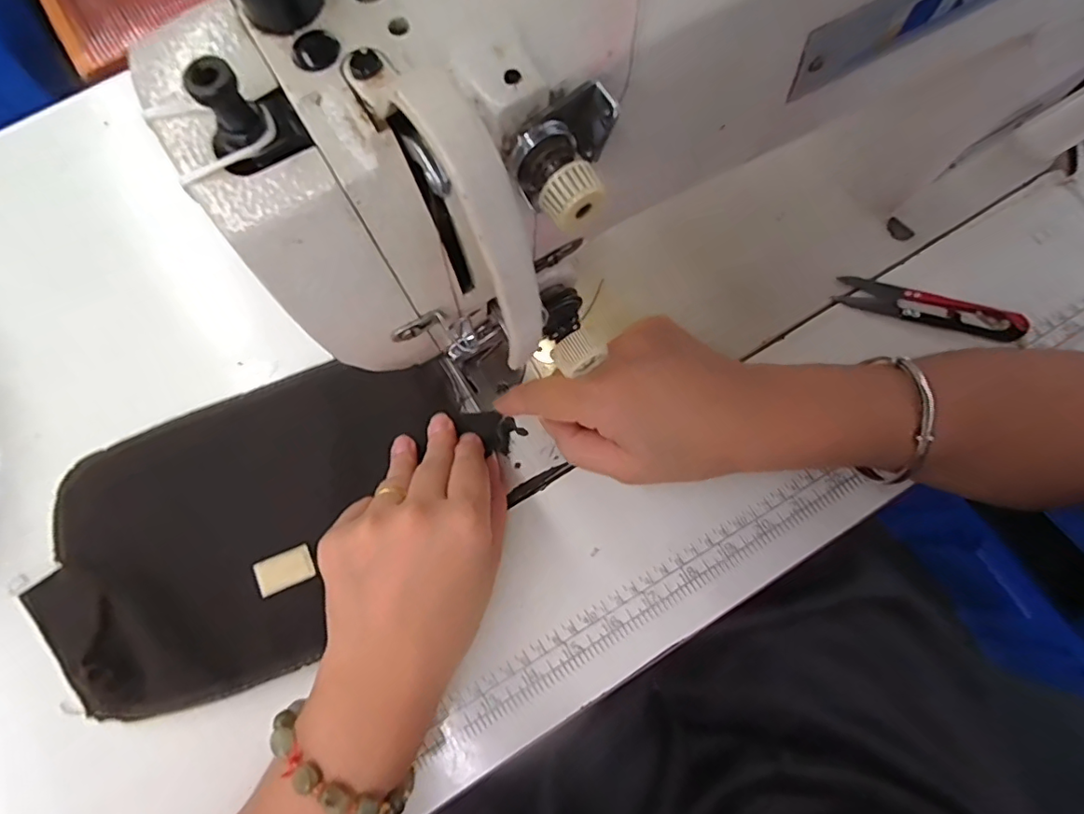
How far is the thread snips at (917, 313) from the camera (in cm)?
35.1
